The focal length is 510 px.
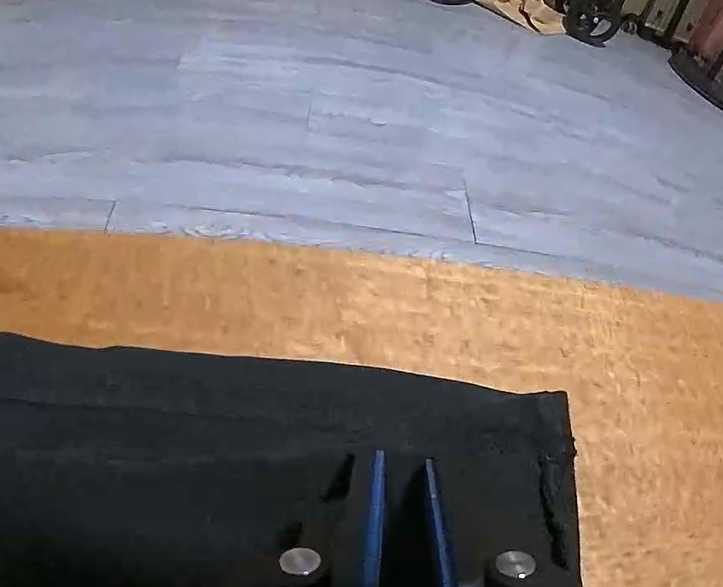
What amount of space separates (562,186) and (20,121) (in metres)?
1.05

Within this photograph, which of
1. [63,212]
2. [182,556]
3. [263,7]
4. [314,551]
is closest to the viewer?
[314,551]

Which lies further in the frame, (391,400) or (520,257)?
(520,257)

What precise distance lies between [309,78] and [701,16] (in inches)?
70.33

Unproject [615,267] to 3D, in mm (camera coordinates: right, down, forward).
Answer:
(442, -50, 797)

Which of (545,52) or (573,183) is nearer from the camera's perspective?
(573,183)

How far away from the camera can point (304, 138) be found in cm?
82.9

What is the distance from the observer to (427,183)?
81.5 cm

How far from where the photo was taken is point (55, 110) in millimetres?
780

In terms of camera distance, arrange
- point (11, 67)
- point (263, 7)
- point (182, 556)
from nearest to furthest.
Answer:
1. point (182, 556)
2. point (11, 67)
3. point (263, 7)

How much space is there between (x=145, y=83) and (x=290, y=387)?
0.94 meters

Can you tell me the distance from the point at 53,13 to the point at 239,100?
0.73 meters

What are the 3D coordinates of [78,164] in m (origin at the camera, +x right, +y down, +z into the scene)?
(-0.465, -0.216, 0.712)

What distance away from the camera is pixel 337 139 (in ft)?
2.76

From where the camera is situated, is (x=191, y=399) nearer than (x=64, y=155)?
Yes

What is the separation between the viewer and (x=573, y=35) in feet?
4.68

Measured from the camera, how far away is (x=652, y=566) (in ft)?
0.39

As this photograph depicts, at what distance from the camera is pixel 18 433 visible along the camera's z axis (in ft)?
0.38

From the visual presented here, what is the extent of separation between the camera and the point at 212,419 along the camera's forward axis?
12.4 cm

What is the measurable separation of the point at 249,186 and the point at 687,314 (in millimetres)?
655

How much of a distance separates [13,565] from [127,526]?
3.7cm

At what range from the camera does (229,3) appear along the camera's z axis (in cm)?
109.6

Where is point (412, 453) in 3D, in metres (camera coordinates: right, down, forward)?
(0.013, 0.041, 0.124)
